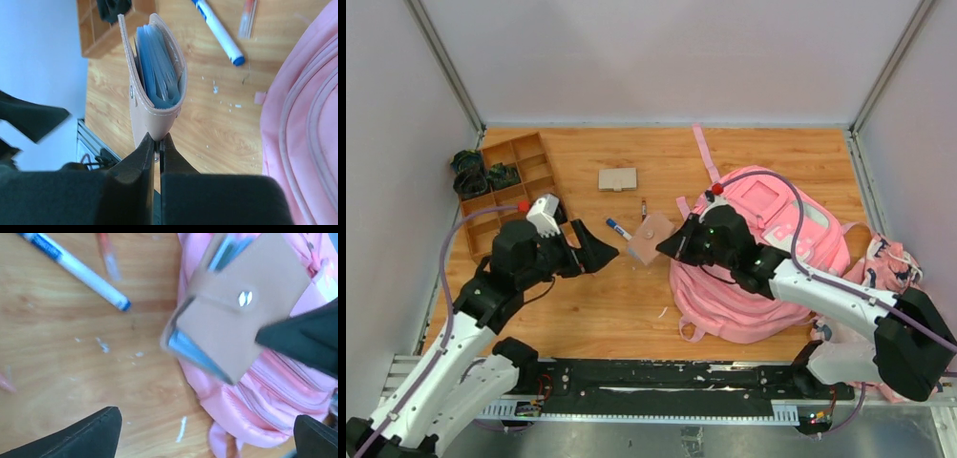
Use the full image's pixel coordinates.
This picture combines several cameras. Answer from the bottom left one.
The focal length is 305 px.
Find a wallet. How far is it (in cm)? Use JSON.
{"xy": [234, 313], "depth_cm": 22.7}
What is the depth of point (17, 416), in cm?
26.4
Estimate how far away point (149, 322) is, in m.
0.360
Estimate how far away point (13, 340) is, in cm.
26.6
